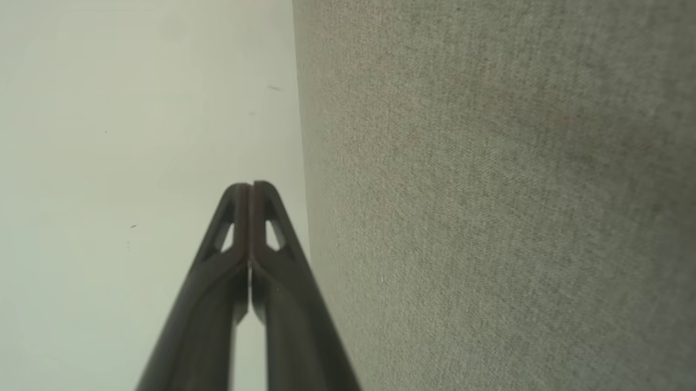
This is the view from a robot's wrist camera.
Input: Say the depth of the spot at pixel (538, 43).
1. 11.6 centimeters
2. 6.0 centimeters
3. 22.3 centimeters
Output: 1. 11.6 centimeters
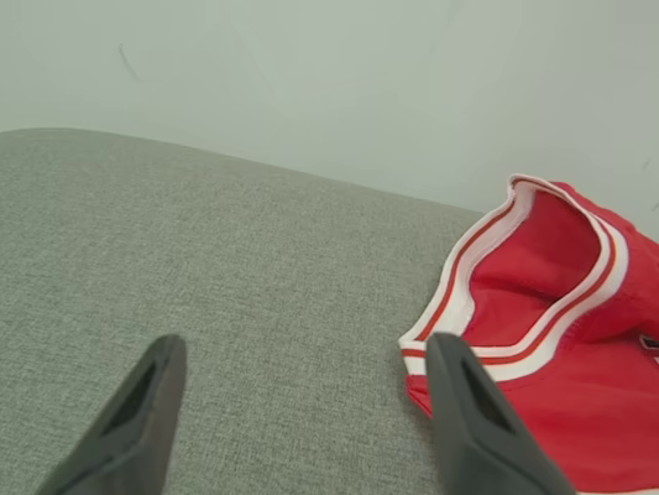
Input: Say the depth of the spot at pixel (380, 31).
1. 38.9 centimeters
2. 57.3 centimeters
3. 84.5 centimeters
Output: 2. 57.3 centimeters
